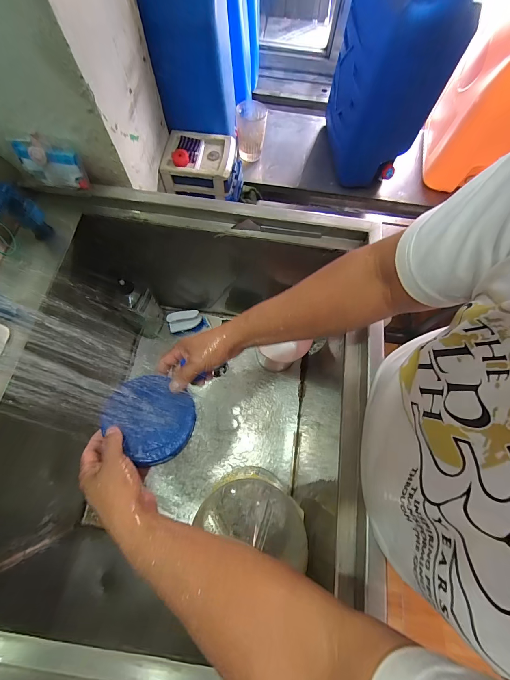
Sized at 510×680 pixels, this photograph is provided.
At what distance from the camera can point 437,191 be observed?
0.84 m

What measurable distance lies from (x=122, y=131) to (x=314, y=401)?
2.409 ft

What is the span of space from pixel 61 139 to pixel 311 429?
808mm

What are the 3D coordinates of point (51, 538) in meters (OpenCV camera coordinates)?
(-0.426, 0.415, 0.600)

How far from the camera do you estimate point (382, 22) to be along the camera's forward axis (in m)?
0.55

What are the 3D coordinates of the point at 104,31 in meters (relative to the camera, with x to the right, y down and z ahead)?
(-0.226, -0.464, 0.429)

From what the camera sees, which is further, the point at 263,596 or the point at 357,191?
the point at 357,191

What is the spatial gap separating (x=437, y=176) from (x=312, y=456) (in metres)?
0.85

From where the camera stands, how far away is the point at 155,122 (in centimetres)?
61.8

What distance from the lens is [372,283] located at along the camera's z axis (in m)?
0.34

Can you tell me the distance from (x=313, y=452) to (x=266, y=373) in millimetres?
250

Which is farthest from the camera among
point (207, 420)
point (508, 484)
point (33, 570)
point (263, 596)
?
point (207, 420)

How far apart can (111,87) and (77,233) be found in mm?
247

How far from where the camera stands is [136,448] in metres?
0.37

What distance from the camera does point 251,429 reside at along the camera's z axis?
0.78 meters

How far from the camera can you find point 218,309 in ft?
2.90

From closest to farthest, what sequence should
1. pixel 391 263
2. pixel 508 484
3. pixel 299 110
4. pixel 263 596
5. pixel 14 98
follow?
pixel 508 484, pixel 263 596, pixel 391 263, pixel 14 98, pixel 299 110

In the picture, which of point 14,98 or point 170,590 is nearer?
point 170,590

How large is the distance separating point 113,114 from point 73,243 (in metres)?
0.23

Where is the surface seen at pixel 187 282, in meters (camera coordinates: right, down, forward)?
(-0.208, -0.176, 0.883)

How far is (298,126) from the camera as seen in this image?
0.92 metres

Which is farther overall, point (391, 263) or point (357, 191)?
point (357, 191)

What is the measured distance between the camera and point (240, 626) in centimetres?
22.9
